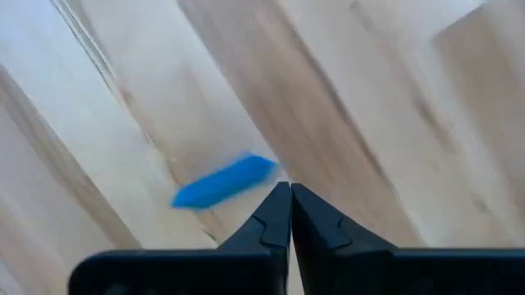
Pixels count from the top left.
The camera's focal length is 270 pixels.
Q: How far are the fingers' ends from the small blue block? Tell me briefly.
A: About 4.6 cm straight-line.
